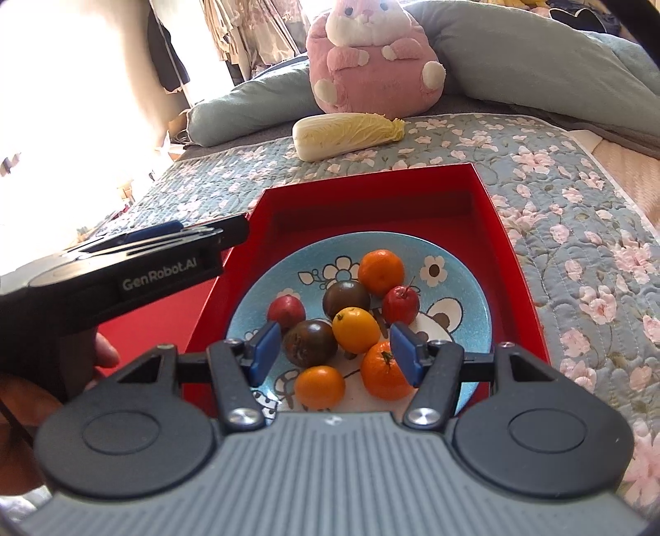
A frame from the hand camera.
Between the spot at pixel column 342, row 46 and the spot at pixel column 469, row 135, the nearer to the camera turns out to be the spot at pixel column 469, row 135.
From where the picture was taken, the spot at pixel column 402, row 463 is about 4 centimeters away.
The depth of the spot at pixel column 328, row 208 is 35 centimeters.
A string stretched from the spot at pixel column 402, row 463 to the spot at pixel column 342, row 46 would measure 72 centimeters.
